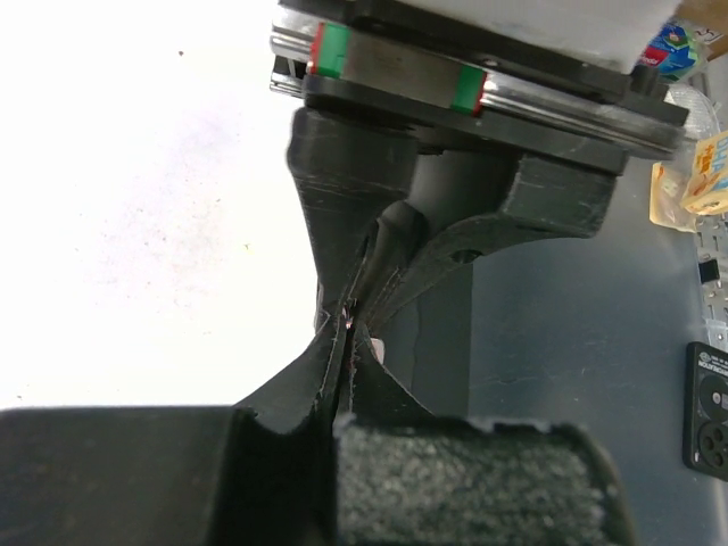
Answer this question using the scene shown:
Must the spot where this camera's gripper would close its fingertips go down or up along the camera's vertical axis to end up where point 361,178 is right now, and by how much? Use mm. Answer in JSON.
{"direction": "up", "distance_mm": 34}

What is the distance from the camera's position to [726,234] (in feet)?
2.291

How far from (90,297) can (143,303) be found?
49 millimetres

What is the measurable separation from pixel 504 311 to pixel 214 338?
341mm

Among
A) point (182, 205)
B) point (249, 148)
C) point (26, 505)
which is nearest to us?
point (26, 505)

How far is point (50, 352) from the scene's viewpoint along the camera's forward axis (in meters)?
0.412

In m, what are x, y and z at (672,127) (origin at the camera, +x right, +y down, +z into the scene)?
(0.058, -0.028, 0.083)

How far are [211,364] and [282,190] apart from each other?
8.28 inches

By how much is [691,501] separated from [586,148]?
2.162ft

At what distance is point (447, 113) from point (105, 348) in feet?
1.473

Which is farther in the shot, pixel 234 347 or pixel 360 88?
pixel 234 347

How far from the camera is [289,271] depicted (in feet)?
1.623

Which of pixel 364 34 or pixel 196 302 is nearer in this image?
pixel 364 34

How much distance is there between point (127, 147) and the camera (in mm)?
486

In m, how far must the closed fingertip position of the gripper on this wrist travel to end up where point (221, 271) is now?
0.357

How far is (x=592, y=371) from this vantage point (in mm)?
560

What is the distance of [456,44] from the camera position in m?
0.067

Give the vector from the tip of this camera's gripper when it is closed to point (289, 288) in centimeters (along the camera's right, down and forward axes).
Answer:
(-7.4, -0.6, 34.0)

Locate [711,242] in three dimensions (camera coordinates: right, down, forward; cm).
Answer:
(54.1, -5.5, 68.4)

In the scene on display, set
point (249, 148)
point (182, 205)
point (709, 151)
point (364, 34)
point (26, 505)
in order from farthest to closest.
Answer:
point (709, 151) > point (249, 148) > point (182, 205) > point (364, 34) > point (26, 505)

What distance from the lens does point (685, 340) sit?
613mm

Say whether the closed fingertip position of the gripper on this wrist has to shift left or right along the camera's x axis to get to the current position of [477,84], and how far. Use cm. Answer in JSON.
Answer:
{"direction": "right", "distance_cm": 2.3}

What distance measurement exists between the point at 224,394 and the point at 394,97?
1.389 feet

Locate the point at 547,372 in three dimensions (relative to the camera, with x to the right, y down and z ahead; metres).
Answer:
(0.227, 0.115, 0.544)

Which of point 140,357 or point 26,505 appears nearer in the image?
point 26,505

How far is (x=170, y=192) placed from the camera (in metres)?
0.484

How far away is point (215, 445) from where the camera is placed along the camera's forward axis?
0.107ft
